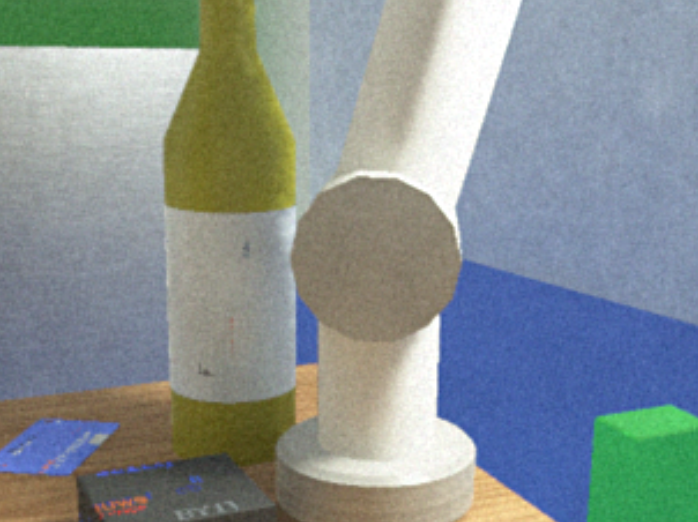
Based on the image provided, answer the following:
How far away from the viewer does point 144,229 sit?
1122 mm

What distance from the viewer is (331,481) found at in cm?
54.3

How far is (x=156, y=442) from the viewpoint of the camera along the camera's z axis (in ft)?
2.23

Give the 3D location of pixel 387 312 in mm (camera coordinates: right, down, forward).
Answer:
(19, 25, 529)

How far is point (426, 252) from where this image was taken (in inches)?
20.52

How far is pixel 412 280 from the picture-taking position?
52.4 cm

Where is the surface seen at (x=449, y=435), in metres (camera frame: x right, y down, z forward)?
(0.055, 0.096, 0.596)

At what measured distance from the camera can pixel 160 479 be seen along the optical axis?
0.55 metres

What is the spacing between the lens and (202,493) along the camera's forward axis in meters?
0.54

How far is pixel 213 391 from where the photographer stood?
63.1cm

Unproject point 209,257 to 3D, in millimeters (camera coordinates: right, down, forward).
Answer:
(-78, -2, 615)

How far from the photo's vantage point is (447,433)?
600mm
